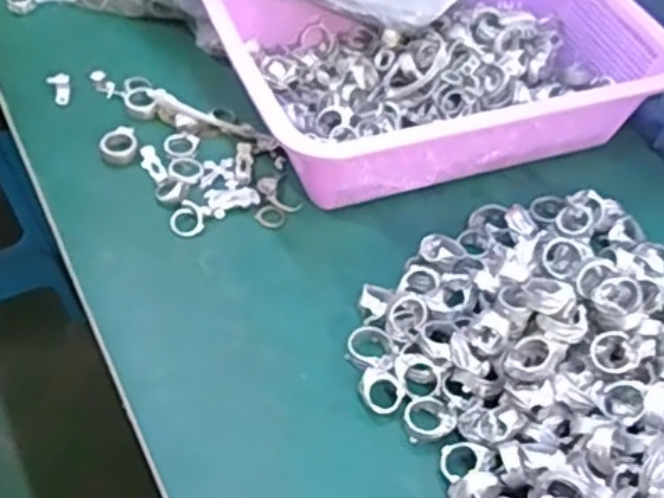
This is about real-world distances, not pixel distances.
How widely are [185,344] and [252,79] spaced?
6.84 inches

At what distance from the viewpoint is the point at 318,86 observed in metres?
0.63

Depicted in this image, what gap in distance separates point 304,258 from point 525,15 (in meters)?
0.27

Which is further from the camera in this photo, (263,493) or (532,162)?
(532,162)

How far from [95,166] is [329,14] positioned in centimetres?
22.1

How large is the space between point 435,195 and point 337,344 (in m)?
0.15

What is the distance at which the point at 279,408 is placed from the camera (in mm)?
455

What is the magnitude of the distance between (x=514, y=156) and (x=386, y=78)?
112 mm

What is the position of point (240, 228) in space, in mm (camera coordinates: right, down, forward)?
(-62, -12, 542)

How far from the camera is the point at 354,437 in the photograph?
1.457 feet

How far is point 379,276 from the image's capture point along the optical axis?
51.9 centimetres

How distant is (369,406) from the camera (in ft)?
1.48

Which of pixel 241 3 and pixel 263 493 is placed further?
pixel 241 3

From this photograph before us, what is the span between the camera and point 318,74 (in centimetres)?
63.2

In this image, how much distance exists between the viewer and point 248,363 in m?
0.47

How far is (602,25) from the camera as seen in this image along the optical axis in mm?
631

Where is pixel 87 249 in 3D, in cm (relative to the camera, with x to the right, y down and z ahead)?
(-15.9, 0.2, 51.7)

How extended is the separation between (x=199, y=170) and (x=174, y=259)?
8.1cm

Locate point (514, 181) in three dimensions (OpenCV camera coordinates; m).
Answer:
(0.133, -0.047, 0.593)

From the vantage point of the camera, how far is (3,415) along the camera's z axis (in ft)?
3.99
